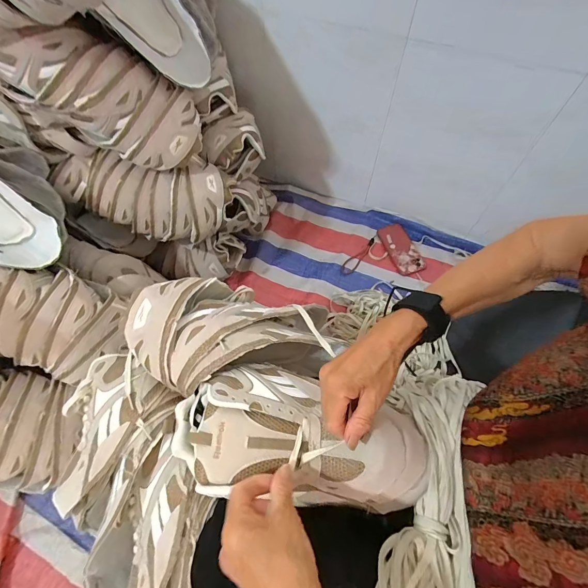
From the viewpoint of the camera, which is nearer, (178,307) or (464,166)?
(178,307)

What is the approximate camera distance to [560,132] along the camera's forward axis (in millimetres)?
554

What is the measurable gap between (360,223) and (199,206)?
0.49 meters

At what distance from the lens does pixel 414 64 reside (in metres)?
0.59

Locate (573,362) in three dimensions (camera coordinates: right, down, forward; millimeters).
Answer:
(221, 55, 250)

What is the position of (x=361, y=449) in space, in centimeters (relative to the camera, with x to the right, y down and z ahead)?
(6.7, 15.3, 31.1)

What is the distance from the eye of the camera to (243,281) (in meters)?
0.84

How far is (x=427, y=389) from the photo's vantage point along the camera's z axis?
17.08 inches

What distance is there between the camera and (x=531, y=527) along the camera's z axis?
0.737 ft

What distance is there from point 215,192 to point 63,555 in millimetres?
729

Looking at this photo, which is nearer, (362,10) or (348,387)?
(348,387)

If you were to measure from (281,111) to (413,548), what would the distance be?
0.86 m

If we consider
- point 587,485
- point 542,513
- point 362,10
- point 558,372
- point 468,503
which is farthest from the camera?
point 362,10

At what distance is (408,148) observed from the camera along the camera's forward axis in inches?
27.97

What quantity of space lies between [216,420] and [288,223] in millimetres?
686

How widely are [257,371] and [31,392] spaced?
403 millimetres

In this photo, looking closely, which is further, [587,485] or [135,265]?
[135,265]

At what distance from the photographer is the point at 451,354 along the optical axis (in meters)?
0.68

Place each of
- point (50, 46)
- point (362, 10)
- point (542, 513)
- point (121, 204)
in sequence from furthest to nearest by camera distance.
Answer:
1. point (121, 204)
2. point (362, 10)
3. point (50, 46)
4. point (542, 513)

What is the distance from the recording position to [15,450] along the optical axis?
472 millimetres

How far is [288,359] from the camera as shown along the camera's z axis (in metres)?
0.51

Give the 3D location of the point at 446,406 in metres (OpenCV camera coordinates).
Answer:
(0.184, 0.136, 0.381)
